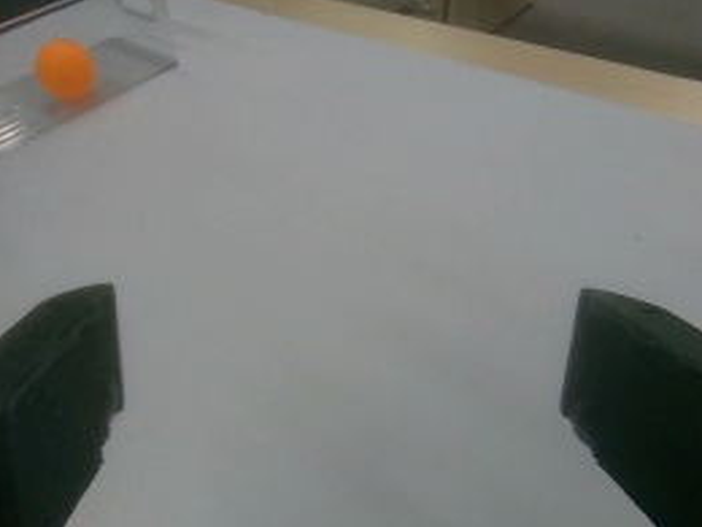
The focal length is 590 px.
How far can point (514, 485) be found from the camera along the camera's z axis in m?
0.204

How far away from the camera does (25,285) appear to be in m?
0.276

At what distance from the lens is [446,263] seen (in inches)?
11.13

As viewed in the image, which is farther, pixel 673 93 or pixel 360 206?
pixel 673 93

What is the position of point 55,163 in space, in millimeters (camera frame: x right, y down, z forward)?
(-187, -63, 354)

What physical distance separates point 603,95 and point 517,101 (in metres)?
0.066

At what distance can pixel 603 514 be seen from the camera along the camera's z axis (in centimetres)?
19.7

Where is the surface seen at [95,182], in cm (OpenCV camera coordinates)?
(-15.3, -4.9, 33.8)

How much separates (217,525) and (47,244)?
186mm

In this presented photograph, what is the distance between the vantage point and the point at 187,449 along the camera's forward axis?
21.2cm

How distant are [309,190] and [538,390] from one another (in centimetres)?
16.1

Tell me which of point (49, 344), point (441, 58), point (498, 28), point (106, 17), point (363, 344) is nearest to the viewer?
point (49, 344)

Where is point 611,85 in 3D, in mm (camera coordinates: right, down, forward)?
(176, -122, 424)

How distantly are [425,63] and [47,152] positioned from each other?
0.880ft

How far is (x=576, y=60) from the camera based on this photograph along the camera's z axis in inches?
18.06

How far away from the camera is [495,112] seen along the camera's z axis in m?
0.379

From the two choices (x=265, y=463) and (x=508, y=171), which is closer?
(x=265, y=463)

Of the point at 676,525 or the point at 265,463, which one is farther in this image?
the point at 265,463

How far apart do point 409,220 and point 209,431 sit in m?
0.148

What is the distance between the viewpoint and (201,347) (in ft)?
0.811

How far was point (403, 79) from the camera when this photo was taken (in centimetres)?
41.6

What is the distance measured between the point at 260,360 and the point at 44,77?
26.2 centimetres

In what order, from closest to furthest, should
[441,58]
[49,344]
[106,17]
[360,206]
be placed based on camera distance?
[49,344] → [360,206] → [106,17] → [441,58]
